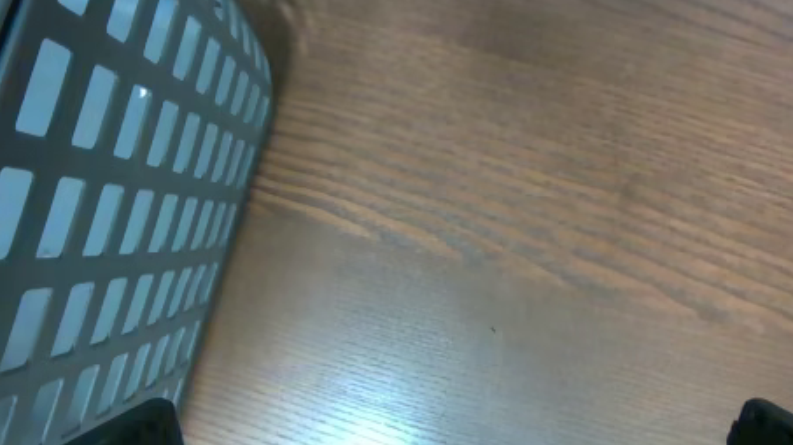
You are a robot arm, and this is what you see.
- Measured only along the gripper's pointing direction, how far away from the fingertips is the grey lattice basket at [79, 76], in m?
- About 0.103 m.
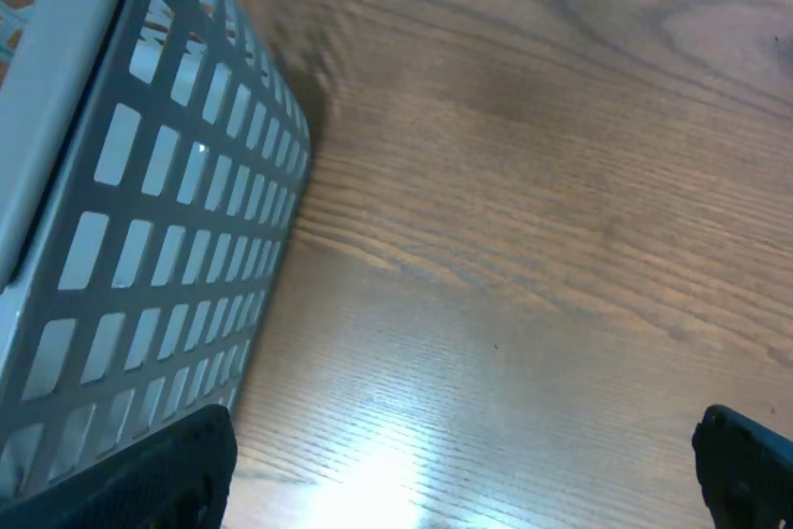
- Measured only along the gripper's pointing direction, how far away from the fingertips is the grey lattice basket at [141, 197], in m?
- About 0.098 m.
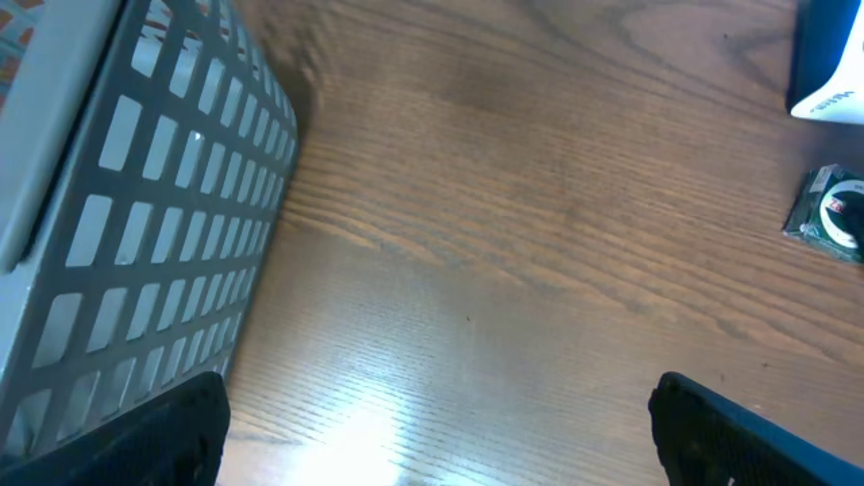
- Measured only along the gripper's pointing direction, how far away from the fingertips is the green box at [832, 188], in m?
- About 0.276 m.
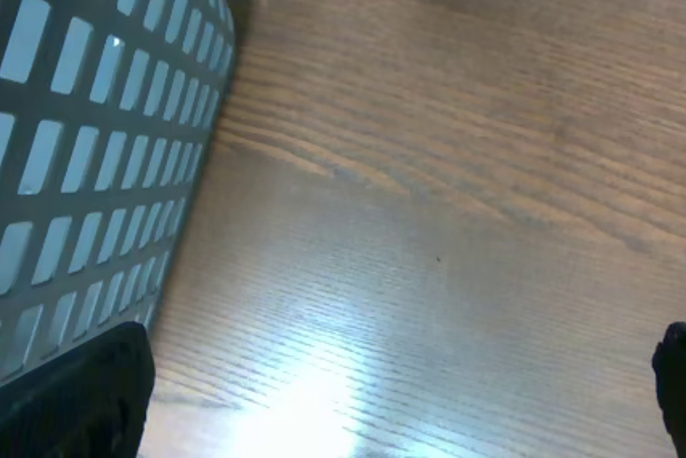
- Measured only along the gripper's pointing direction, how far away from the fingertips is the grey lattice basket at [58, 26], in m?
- About 0.104 m.
